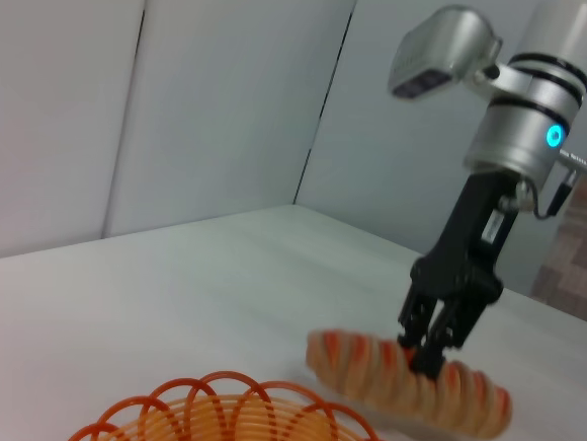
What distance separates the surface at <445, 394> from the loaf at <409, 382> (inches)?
0.9 inches
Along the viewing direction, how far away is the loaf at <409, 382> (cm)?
38.3 centimeters
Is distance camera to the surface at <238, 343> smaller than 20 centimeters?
no
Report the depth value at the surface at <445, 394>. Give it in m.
0.383 meters
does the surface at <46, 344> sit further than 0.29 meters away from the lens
yes
